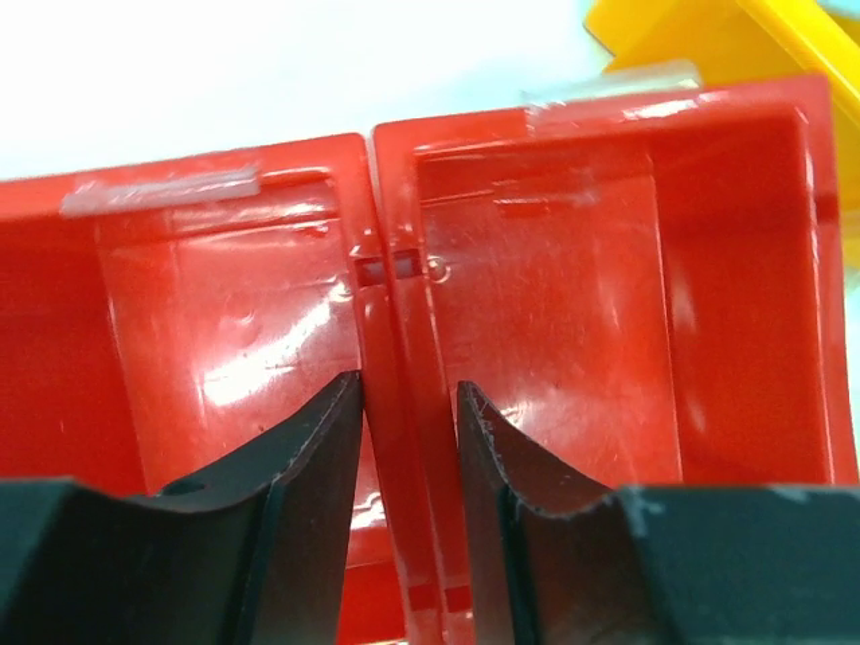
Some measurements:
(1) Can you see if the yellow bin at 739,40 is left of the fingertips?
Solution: no
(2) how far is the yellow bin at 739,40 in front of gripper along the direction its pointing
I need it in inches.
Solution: Roughly 3.0 in ahead of the tips.
